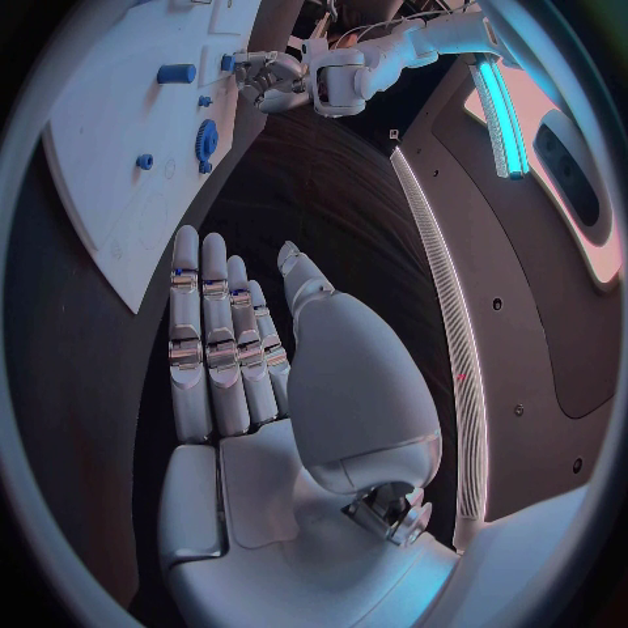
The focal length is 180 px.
range the point at (339,194) to the point at (381,253) (cm): 49
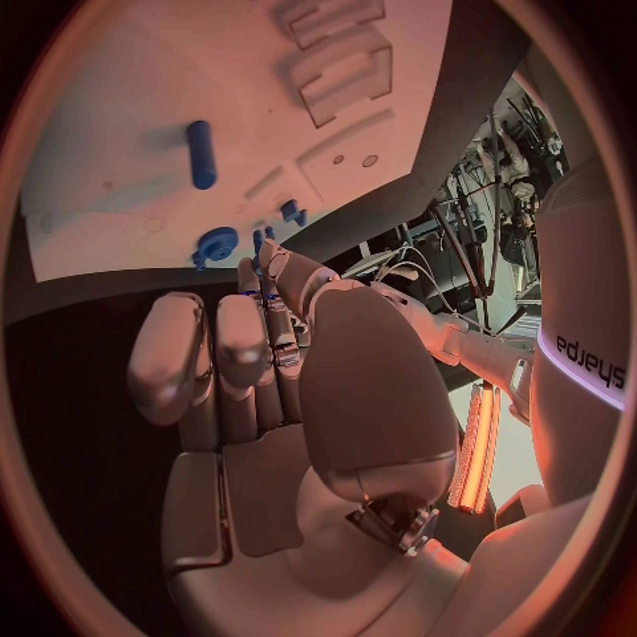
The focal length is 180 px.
range the point at (167,186) to the point at (198,153) (cm): 7
